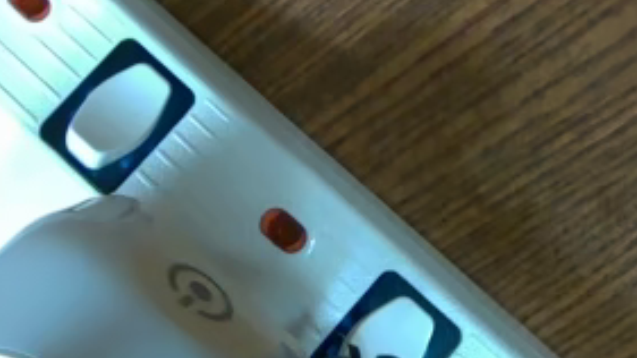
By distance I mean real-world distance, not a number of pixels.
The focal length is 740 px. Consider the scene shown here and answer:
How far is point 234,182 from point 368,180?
0.027 meters

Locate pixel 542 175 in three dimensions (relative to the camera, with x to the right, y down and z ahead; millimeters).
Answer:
(38, -1, 124)

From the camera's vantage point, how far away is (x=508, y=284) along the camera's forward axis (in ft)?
0.422

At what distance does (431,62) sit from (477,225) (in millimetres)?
29

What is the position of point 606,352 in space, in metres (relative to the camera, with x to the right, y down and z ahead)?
(0.050, 0.030, 0.127)

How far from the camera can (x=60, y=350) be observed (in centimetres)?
8.3

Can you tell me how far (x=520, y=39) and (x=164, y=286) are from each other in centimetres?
7.1

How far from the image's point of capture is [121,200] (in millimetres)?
105

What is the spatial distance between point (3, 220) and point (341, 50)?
0.062 metres

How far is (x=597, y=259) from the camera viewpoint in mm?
124

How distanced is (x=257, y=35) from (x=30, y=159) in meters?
0.043

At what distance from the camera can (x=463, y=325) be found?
4.50 inches

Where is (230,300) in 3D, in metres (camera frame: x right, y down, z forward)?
(-0.011, 0.015, 0.096)

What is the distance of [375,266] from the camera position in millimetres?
115

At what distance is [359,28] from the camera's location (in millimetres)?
127

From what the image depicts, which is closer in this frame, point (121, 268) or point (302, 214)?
point (121, 268)

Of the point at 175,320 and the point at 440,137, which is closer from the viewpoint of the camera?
the point at 175,320

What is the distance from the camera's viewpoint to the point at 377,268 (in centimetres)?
11.5

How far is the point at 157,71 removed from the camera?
0.384 feet

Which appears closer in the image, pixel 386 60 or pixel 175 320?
pixel 175 320
